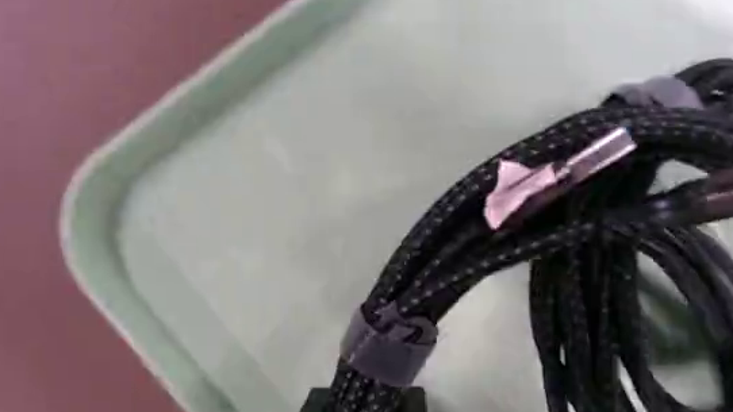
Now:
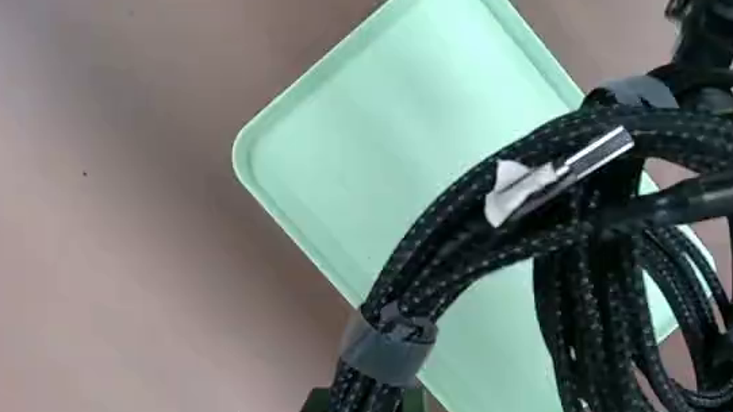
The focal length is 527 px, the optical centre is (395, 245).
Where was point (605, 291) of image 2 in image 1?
moved
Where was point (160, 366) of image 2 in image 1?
out of view
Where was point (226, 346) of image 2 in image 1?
out of view
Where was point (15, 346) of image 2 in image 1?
out of view
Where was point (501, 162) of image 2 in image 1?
moved
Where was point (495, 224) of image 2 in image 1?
moved
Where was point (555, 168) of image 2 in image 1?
moved
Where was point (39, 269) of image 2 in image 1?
out of view
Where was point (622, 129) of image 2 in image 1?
moved
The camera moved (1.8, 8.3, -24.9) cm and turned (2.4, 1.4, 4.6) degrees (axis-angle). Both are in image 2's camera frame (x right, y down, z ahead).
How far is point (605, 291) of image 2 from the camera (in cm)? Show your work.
Same point in image 1: it moved, so can't triangulate
Depth by eye ≈ 13.8 cm
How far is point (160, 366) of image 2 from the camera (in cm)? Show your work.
Same point in image 1: out of view, so can't triangulate
Depth by eye ≈ 45.4 cm
